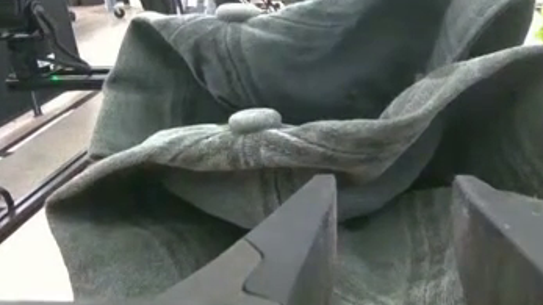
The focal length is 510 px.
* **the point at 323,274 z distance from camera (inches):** 3.4
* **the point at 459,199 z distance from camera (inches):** 3.8
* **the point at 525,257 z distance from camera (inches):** 2.7
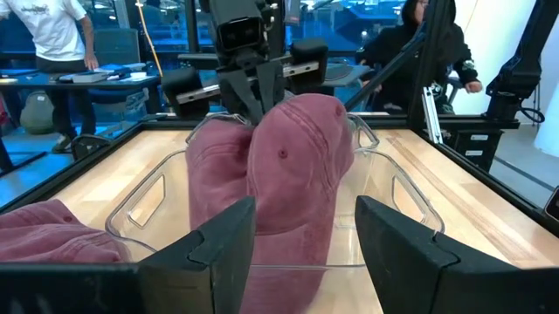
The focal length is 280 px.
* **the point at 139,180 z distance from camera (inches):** 19.3
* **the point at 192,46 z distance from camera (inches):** 52.5
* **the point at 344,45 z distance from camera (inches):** 117.7
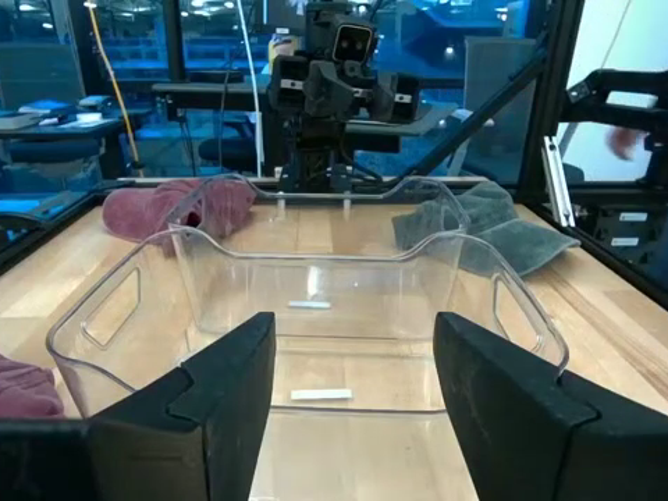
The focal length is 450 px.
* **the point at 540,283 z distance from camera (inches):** 20.1
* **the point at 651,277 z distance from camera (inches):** 20.5
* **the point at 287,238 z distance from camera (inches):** 24.2
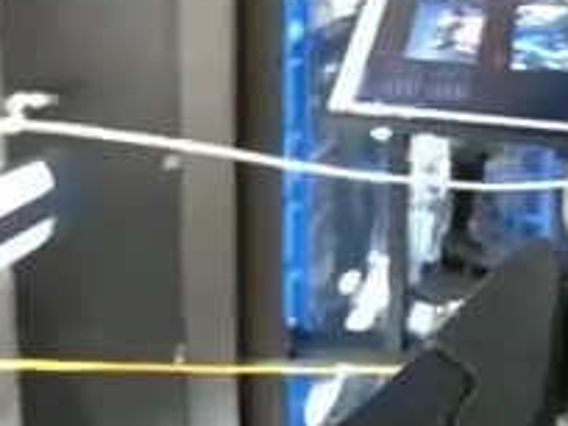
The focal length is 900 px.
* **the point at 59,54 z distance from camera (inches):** 130.5
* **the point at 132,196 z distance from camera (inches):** 131.7
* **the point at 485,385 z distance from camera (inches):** 2.6
